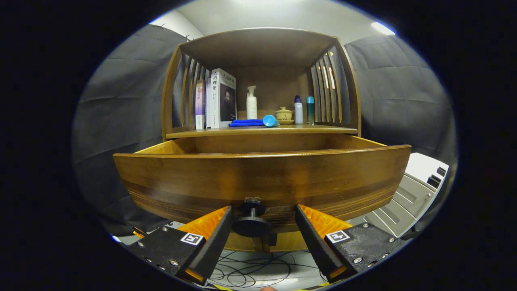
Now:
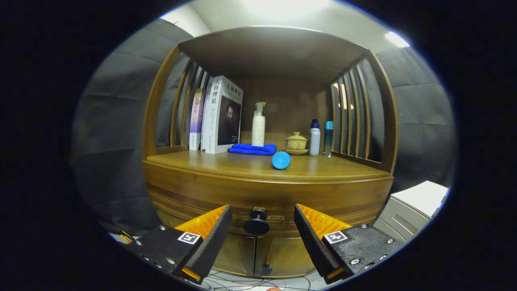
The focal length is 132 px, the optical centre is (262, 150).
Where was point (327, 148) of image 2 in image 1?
[310, 118]
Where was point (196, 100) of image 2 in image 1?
[198, 89]
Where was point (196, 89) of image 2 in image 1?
[197, 81]
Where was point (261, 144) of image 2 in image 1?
[255, 118]
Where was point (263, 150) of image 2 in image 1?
[258, 122]
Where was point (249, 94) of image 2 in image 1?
[241, 81]
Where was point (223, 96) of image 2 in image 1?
[221, 83]
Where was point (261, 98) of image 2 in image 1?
[251, 83]
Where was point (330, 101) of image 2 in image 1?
[310, 81]
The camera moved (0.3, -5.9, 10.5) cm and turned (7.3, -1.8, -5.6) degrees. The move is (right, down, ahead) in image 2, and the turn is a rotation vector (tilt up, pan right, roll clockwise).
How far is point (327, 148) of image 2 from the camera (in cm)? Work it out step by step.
Same point in image 1: (310, 118)
Lens distortion: too large to triangulate
Depth: about 43.4 cm
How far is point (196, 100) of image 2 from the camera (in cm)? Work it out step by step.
Same point in image 1: (198, 89)
Lens distortion: too large to triangulate
Depth: about 37.2 cm
